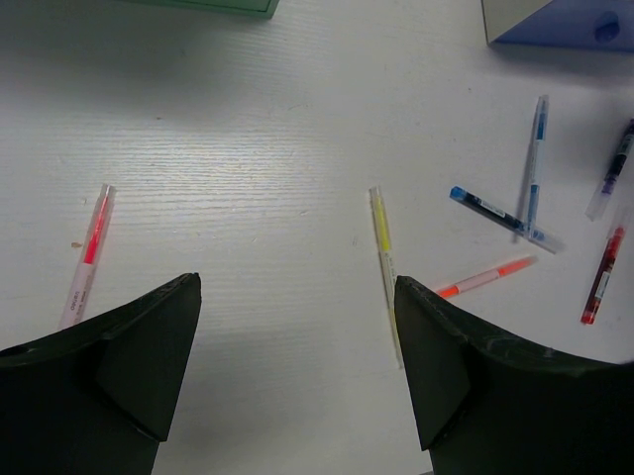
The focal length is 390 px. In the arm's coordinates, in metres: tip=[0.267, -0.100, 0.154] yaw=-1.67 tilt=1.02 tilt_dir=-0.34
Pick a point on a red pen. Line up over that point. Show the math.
Red pen: at (617, 233)
Spot straight below the gripper: (230, 280)
Offset right in the picture ~ 0.416 m
Offset up in the picture ~ 0.050 m
Picture right, in the arm's axes = (cos(yaw), sin(yaw)) = (cos(-1.67), sin(-1.67)) = (-0.099, -0.995)
Picture up, in the arm's axes = (-sin(yaw), cos(yaw)) = (0.995, -0.099)
Move = offset right * picture right + offset up * picture up = 0.416 * (-0.099, -0.995) + 0.050 * (0.995, -0.099) = (0.009, -0.419) m
Goal = tip + move = (0.267, -0.100) + (0.009, -0.419) = (0.276, -0.519) m
Distance to move = sqrt(0.009**2 + (-0.419)**2) = 0.419 m
Lined up before moving (within 0.02 m)? 0.419 >= 0.02, so no
